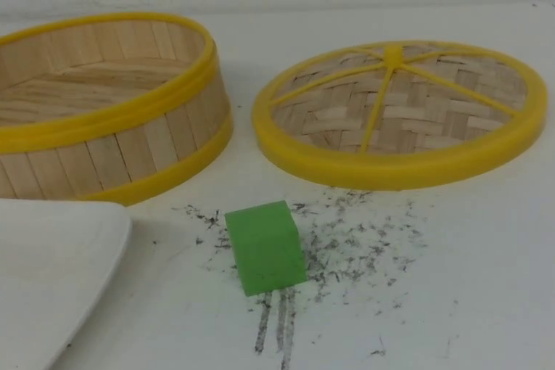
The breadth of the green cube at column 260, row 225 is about 3.5 centimetres.
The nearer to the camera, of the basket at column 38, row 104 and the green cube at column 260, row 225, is the green cube.
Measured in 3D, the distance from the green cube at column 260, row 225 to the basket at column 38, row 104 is 29.2 centimetres.
